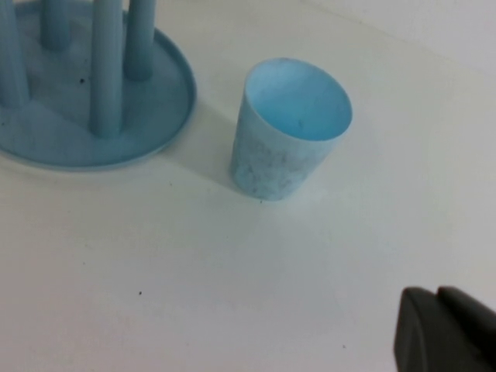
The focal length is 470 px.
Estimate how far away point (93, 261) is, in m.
0.308
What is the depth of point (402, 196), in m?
0.418
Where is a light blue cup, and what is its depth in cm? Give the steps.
Pixel: (295, 114)
Edge pixels: (279, 199), (306, 63)
Apparent span = √((306 − 279)² + (199 − 63)²) = 139 px
Actual span ≈ 10.4 cm
Depth = focal length × actual span ÷ apparent span = 470 × 10.4 ÷ 139 = 35.2 cm
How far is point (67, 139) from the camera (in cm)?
35.4
